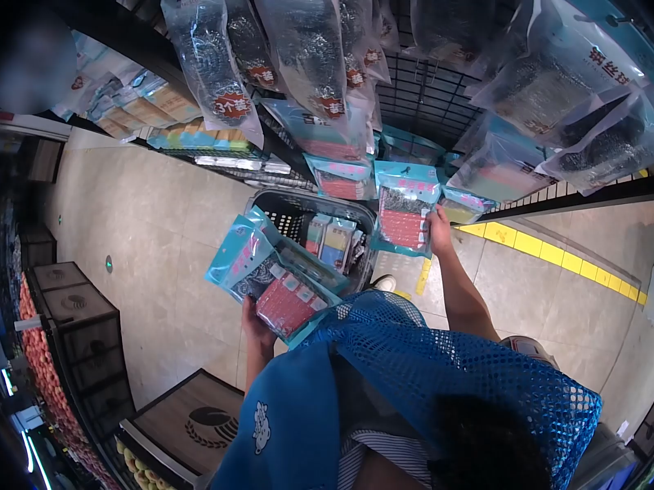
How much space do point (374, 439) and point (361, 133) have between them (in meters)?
0.394

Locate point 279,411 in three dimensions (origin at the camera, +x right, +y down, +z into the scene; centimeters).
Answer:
(-4.9, 16.0, 20.1)

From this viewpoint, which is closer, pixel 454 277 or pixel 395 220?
pixel 454 277

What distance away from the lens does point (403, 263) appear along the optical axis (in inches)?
48.55

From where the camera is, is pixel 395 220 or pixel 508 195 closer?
pixel 508 195

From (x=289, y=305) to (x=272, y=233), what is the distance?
0.126m

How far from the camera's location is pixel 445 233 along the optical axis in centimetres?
48.2

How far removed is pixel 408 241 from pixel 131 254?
222.8cm

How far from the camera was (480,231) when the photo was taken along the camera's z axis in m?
1.133

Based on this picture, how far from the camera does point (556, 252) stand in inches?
39.66

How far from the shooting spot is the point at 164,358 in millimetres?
1652

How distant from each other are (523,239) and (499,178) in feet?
3.603

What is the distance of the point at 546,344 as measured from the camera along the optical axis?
101.4cm

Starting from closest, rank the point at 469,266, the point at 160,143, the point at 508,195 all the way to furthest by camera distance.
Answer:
1. the point at 508,195
2. the point at 160,143
3. the point at 469,266

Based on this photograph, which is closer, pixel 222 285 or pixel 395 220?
pixel 222 285

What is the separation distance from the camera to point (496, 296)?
1092 mm

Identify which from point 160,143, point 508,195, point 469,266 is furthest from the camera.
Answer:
point 469,266

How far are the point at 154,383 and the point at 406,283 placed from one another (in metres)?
2.500

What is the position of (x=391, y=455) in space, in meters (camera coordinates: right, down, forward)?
(0.043, 0.150, 0.126)

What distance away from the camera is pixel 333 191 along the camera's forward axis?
2.229ft

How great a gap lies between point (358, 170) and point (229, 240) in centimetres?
34.4

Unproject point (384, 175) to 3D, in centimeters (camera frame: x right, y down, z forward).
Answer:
(13.0, -16.1, 55.0)

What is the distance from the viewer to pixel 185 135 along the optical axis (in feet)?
1.627
